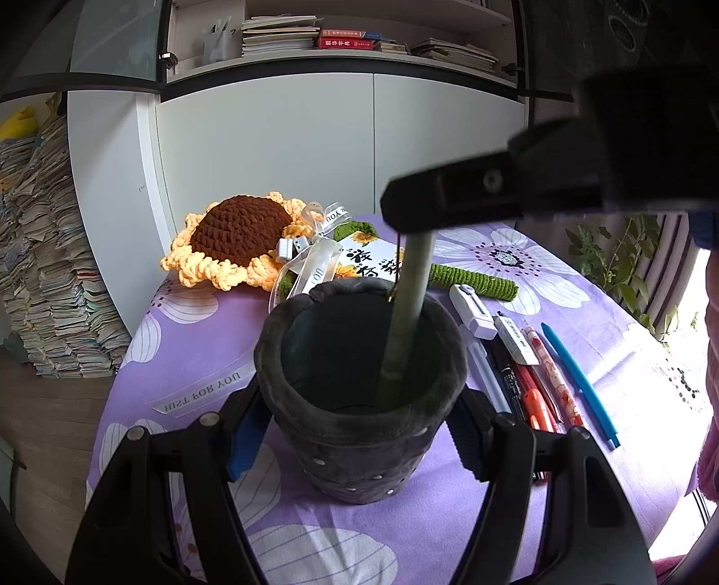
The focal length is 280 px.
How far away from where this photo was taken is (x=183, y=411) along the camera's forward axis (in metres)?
0.155

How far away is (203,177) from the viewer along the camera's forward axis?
1.696 ft

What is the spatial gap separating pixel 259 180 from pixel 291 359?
1.916ft

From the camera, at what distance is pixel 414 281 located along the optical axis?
0.087 meters

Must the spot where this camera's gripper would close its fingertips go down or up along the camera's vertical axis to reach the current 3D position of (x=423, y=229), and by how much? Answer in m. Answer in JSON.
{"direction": "up", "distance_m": 0.052}

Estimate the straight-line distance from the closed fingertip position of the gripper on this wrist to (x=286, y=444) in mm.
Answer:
73

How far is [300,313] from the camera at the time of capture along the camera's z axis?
0.320 ft

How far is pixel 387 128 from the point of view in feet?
1.893

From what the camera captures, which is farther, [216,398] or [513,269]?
[513,269]

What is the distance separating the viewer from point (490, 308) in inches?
10.06

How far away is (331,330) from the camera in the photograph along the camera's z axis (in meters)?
0.109

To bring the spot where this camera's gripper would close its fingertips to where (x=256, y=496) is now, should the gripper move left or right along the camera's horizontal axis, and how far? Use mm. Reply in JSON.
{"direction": "left", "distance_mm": 57}

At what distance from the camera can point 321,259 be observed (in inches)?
9.00

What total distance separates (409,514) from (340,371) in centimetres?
8.9

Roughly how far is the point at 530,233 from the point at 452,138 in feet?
1.501

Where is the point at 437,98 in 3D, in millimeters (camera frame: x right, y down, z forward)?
(195, -498, 556)

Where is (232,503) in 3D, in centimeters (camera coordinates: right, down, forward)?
(-3.1, 5.0, 4.6)

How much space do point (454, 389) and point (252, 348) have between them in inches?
7.40

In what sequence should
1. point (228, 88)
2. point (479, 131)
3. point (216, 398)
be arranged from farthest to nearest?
1. point (479, 131)
2. point (228, 88)
3. point (216, 398)

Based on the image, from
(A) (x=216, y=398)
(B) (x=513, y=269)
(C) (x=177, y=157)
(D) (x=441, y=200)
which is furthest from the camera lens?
(C) (x=177, y=157)

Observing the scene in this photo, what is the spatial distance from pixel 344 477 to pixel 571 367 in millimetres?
204

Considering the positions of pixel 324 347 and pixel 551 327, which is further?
pixel 551 327

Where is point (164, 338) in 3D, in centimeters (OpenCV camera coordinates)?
(-19.4, 4.4, 21.9)

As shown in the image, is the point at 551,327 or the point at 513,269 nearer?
the point at 551,327

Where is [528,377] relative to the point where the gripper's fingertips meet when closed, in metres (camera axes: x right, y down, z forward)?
(0.124, 0.027, 0.039)

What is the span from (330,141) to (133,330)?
0.741 m

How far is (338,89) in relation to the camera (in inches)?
19.53
